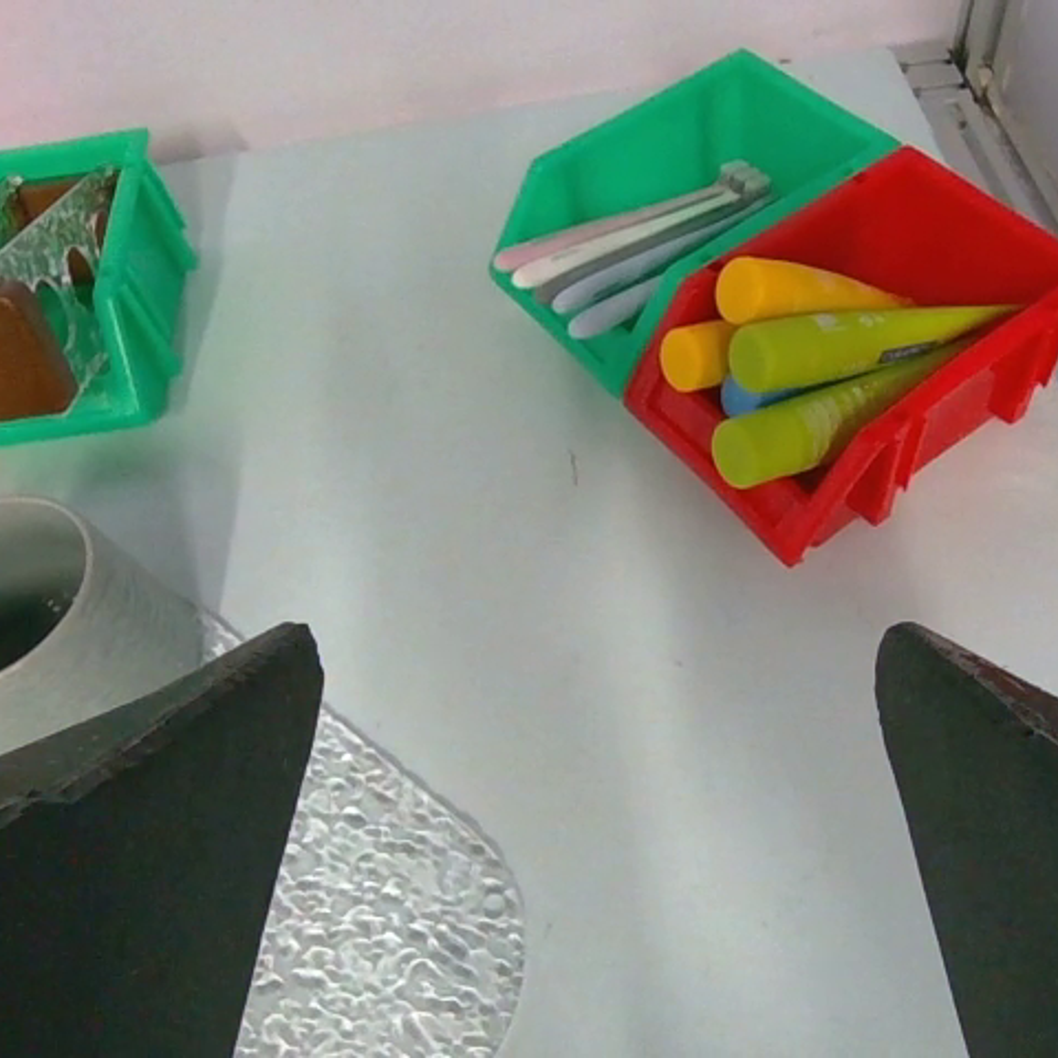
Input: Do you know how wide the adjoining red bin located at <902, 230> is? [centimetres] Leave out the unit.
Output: 12.8
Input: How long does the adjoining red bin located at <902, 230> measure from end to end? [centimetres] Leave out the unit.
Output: 18.4
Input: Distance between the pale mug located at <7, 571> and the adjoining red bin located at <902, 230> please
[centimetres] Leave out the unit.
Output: 43.8
